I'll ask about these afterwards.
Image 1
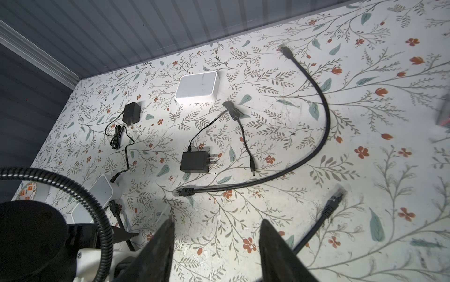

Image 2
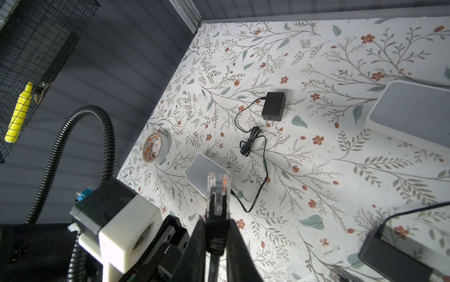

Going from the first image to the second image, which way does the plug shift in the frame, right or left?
Right
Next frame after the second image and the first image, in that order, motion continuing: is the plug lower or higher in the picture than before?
Lower
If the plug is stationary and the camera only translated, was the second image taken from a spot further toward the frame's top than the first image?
No
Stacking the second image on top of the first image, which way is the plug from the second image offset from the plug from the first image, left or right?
Right
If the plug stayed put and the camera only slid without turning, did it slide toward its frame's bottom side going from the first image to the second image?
Yes
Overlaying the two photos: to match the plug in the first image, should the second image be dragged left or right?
Left
